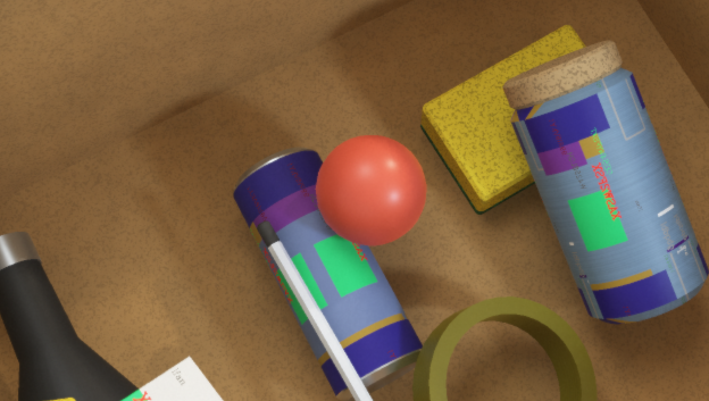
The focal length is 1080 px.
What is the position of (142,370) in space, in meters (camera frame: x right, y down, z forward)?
(-0.117, 0.095, 0.605)

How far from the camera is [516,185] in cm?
60.5

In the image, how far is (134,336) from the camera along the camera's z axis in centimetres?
61.0

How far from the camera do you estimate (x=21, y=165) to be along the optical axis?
1.988 feet

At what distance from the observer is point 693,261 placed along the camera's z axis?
0.55 meters

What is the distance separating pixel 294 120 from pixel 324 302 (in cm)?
13.1

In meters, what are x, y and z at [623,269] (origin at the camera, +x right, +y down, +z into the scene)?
(0.137, 0.035, 0.546)

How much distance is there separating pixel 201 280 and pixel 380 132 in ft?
0.44

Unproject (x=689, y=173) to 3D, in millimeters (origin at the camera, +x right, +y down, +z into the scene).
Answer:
(197, -16, 630)

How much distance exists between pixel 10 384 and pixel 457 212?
0.877ft

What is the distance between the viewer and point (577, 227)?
0.55 metres

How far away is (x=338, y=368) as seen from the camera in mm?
551

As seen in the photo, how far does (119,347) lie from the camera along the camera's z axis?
0.61m

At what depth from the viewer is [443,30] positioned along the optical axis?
2.159 feet

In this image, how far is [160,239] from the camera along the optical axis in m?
0.63

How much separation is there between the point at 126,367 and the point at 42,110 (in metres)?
0.15
